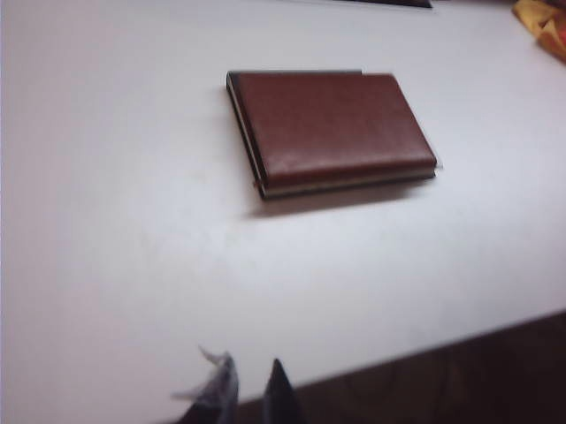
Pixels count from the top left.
**Assess if point column 392, row 178 is at a larger distance from the camera than point column 255, row 267.**
Yes.

**Give me the depth of point column 532, row 262. Tell me briefly.**
About 20 inches from the camera.

**How far off is point column 327, row 34 from whoever took this picture? Tell me briefly.**
25 inches from the camera.

**what depth is point column 141, row 81 at
Tell me briefly.**
19 inches or so.

